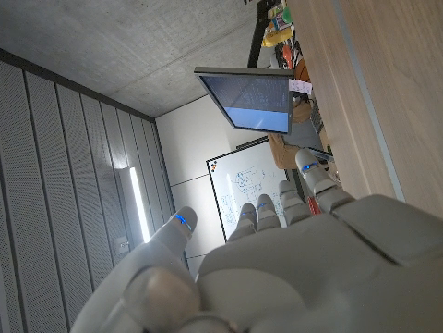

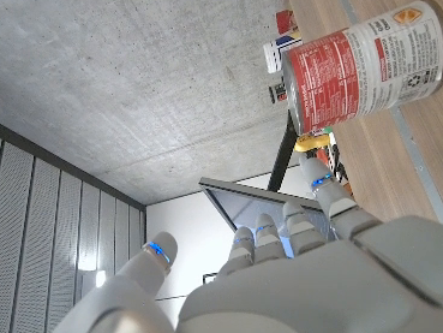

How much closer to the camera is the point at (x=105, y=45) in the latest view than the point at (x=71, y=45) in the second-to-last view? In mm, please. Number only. 234
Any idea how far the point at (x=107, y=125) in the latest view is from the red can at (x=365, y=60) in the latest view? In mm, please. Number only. 1617
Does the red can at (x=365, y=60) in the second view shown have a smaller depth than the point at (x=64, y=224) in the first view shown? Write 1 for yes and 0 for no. 1
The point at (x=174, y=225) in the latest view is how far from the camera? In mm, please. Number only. 2557
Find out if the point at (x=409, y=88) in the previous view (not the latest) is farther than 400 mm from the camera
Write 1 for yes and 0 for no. 0
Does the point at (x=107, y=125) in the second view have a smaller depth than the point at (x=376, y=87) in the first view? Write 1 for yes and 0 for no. 0
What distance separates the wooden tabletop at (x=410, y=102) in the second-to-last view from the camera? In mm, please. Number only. 210
